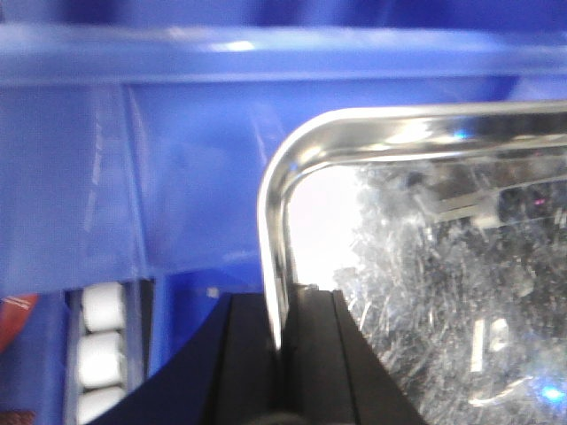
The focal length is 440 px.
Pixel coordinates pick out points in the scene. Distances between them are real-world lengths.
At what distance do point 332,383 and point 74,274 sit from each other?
0.742ft

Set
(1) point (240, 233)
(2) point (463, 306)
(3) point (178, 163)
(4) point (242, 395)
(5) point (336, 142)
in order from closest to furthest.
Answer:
(4) point (242, 395)
(5) point (336, 142)
(2) point (463, 306)
(3) point (178, 163)
(1) point (240, 233)

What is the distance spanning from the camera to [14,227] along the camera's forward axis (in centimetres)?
21.9

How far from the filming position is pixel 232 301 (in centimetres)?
10.7

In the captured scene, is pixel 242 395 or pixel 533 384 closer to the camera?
pixel 242 395

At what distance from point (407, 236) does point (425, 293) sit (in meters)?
0.021

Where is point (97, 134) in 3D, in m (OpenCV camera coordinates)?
(-0.072, -0.025, 0.185)

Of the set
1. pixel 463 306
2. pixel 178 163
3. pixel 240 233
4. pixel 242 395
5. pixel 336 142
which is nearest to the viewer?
pixel 242 395

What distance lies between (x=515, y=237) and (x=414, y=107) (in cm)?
6.9

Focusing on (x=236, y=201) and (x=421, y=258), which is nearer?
(x=421, y=258)

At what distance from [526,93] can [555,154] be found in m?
0.065

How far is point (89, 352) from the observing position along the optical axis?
30.6 centimetres

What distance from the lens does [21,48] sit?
0.138 metres

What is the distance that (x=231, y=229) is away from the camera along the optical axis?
26.9 centimetres

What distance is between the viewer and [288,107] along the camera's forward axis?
0.198 metres

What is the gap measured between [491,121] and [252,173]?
11.8 cm

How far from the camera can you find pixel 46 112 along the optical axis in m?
0.168

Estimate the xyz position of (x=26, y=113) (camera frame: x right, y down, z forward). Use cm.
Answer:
(-9.2, -3.0, 16.7)

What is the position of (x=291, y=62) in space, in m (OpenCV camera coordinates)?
(0.008, -0.052, 0.173)

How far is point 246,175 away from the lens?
0.237 metres

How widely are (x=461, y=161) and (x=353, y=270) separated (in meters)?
0.062

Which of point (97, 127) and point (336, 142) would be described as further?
point (97, 127)

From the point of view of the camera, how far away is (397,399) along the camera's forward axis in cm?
7.2
